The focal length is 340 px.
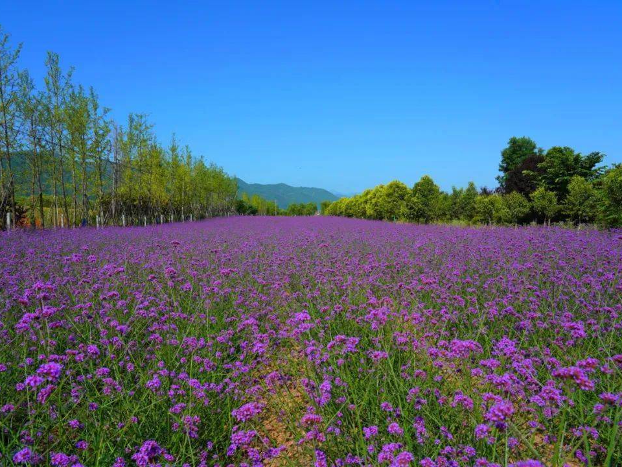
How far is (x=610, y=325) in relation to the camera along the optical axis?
3678 mm

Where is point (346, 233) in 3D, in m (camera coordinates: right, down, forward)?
(1.56, -0.01, 15.15)

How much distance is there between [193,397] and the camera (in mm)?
2478

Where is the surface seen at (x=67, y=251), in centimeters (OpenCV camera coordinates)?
(-550, 42, 741)

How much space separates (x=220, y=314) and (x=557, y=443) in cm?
355

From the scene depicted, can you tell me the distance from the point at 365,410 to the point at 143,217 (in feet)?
111

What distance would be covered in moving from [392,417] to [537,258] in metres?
5.09

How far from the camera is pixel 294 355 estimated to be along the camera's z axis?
392 cm

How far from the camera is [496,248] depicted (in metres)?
7.85

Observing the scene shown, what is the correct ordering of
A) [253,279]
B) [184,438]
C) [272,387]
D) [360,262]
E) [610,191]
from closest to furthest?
[184,438], [272,387], [253,279], [360,262], [610,191]

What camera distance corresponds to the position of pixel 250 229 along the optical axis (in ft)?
58.7

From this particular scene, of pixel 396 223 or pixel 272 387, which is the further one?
pixel 396 223

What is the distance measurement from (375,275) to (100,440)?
3.97 metres

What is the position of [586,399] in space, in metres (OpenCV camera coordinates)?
(2.18, 1.32, 2.75)

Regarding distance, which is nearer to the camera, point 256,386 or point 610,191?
point 256,386

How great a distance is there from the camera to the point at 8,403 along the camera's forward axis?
2.22 m

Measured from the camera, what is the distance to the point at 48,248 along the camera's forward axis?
23.6 feet

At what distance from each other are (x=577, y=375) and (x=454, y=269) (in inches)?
173

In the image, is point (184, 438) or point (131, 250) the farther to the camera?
point (131, 250)

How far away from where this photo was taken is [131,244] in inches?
357

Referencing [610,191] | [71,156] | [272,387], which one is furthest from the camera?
[71,156]

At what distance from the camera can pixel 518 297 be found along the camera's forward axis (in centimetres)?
426

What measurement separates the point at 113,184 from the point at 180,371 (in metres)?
24.6
